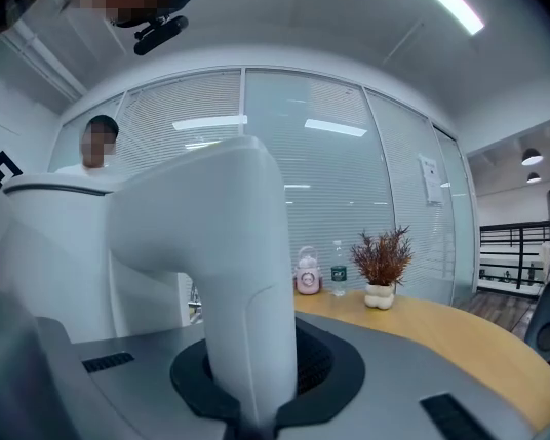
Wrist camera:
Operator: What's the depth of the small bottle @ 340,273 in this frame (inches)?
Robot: Roughly 22.1 in.
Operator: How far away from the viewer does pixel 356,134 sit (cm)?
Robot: Around 100.7 cm.
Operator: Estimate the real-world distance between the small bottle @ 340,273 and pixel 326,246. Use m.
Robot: About 0.319 m, straight-line.
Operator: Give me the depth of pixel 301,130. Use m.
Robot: The camera is 0.948 m from pixel 301,130.
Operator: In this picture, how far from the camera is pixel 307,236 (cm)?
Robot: That's 86.6 cm.
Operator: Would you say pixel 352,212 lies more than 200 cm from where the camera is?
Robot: no
